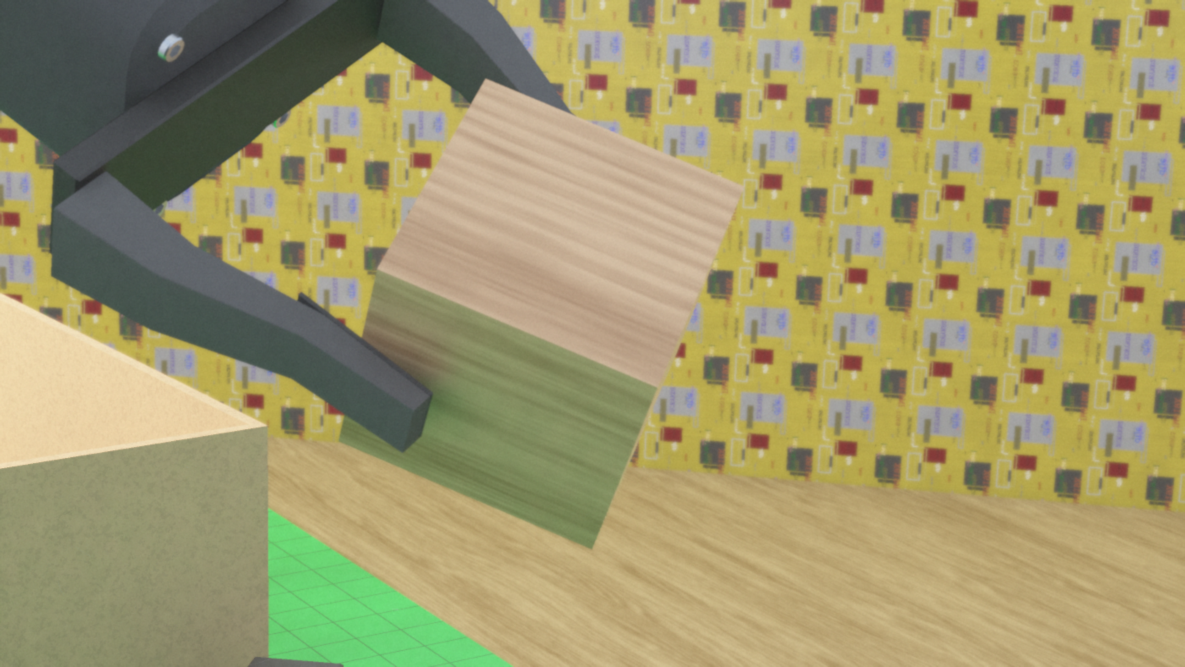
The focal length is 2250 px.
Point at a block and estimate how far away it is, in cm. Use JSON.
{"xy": [542, 306], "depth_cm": 35.8}
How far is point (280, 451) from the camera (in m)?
4.419
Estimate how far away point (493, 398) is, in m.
0.368
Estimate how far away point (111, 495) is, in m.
0.843
